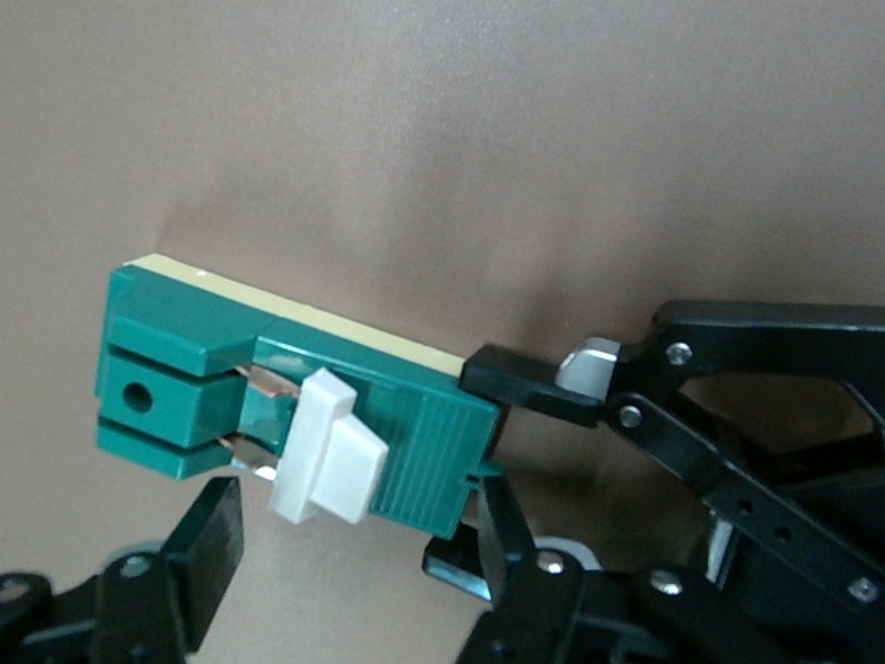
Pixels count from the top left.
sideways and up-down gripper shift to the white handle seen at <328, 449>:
Left by 0.01 meters, up by 0.02 meters
